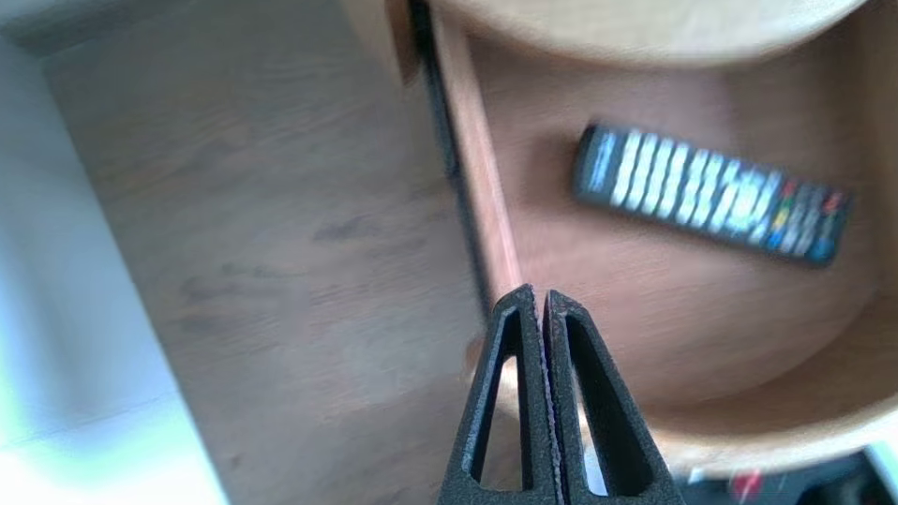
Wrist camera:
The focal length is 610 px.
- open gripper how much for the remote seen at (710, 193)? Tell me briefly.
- Looks like 5.3 cm.
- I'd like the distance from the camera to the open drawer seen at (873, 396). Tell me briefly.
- Looks like 33.6 cm.
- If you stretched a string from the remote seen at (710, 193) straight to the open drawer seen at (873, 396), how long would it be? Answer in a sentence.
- The distance is about 15.6 cm.
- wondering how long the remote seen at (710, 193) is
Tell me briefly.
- About 18.3 cm, I think.
